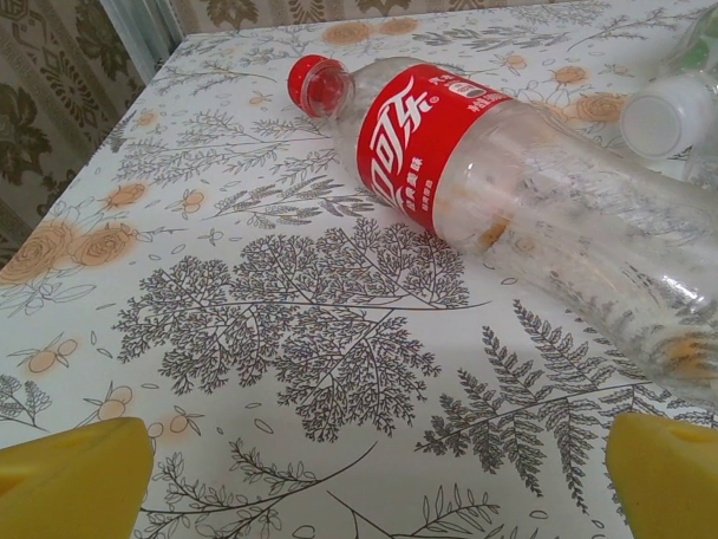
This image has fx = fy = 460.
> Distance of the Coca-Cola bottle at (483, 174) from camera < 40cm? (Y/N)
Y
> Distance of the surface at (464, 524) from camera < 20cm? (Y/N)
Y
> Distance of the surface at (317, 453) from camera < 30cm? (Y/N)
Y
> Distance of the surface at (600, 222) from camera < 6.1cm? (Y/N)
N
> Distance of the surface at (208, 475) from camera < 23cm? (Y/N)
Y
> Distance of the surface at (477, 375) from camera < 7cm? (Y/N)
N
